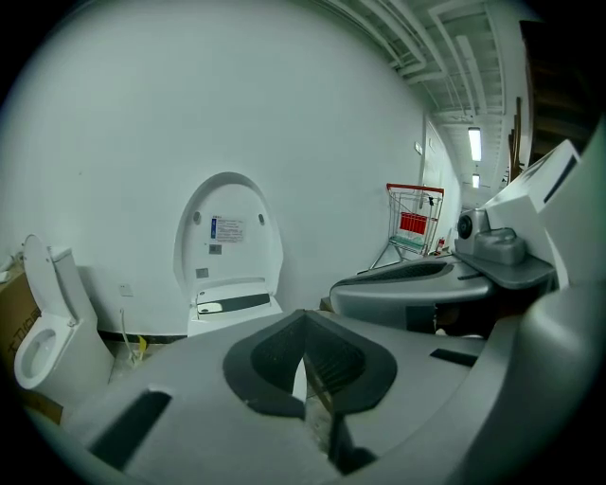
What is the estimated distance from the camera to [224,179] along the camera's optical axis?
515 mm

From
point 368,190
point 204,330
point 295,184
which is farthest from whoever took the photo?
point 368,190

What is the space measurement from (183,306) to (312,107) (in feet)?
4.261

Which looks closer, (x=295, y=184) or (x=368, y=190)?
(x=295, y=184)

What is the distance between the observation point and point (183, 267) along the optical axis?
455 millimetres

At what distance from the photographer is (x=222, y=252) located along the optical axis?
0.545 metres

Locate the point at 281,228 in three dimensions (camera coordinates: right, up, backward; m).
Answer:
(-0.114, 0.060, -0.743)

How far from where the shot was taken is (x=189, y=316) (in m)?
0.440

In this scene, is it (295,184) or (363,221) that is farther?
(363,221)

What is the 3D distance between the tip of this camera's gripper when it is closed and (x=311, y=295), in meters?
0.943

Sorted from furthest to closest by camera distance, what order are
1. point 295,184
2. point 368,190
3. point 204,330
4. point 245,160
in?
1. point 368,190
2. point 295,184
3. point 245,160
4. point 204,330

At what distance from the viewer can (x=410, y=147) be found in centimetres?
113.0

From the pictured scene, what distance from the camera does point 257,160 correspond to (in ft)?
1.940

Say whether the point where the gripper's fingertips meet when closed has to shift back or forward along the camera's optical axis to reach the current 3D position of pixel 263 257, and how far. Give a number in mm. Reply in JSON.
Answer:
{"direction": "forward", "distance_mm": 531}

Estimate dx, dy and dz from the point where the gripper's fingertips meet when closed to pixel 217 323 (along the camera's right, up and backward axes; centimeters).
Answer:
(-33.9, -26.8, -34.8)

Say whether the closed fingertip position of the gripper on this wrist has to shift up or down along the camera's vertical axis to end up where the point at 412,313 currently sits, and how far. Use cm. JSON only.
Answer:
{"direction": "up", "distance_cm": 1.9}

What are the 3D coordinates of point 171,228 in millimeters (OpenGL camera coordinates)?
(-578, 50, -499)

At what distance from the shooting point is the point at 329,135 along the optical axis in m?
0.717

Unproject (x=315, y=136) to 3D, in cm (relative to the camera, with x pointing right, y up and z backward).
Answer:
(6.7, 56.5, -68.4)

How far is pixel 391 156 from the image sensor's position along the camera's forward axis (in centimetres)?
101.4

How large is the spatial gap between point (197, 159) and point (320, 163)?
610 mm

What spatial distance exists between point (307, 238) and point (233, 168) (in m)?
0.529

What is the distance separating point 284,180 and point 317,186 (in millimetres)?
198

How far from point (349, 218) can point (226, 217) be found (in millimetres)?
756

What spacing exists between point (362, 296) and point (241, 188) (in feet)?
2.055

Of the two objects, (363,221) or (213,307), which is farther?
(363,221)

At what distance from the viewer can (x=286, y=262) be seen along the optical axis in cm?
81.4
